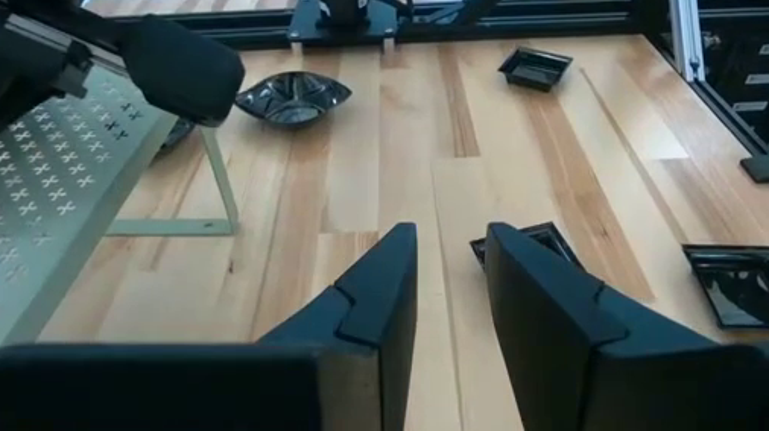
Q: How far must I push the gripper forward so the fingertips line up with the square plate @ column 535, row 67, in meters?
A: The square plate @ column 535, row 67: 0.427 m.
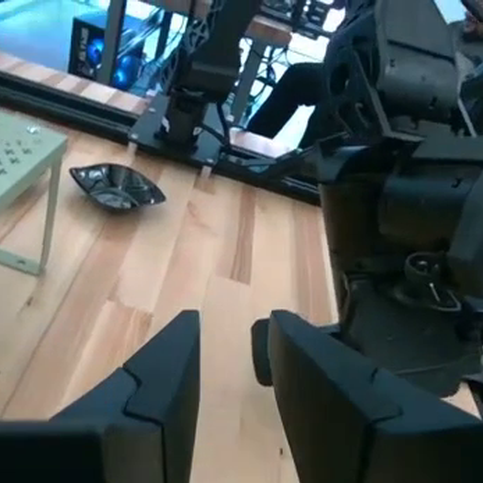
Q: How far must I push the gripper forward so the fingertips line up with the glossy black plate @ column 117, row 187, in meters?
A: The glossy black plate @ column 117, row 187: 0.411 m.
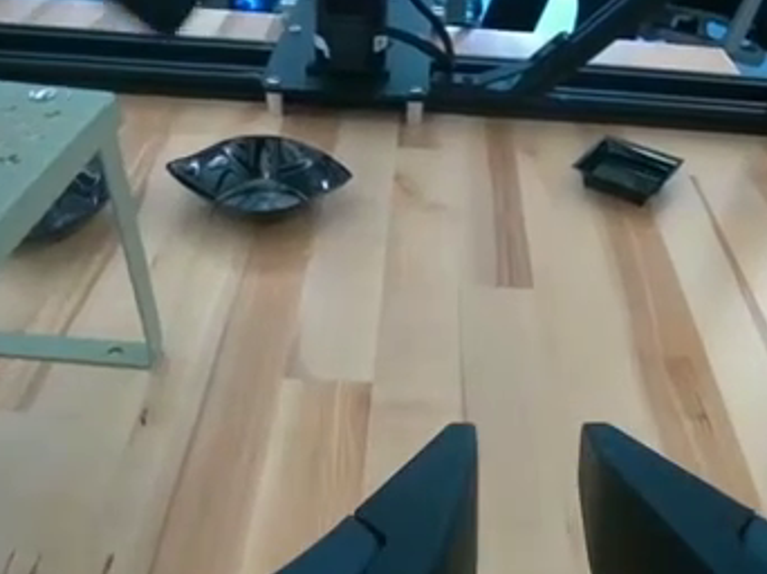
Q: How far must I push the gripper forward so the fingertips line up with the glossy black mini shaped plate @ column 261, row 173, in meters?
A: The glossy black mini shaped plate @ column 261, row 173: 0.367 m.
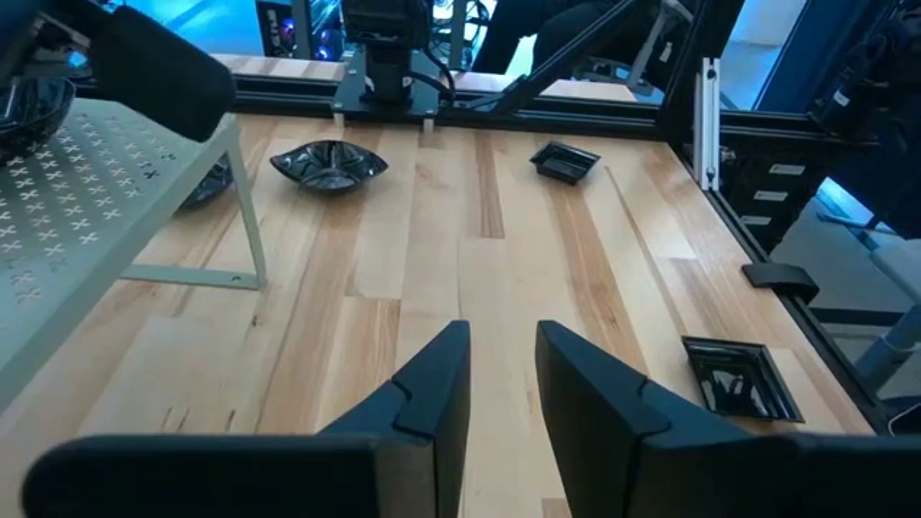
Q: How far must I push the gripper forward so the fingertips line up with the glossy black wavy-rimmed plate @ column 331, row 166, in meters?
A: The glossy black wavy-rimmed plate @ column 331, row 166: 0.364 m.
